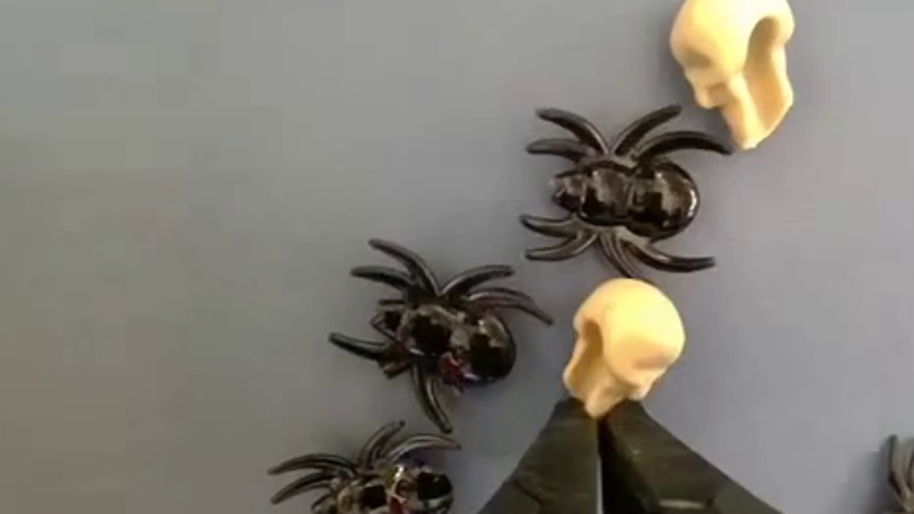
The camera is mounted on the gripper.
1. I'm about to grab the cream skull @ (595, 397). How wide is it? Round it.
I'd put it at 2 centimetres.
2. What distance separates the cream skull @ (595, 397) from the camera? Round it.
Around 10 centimetres.
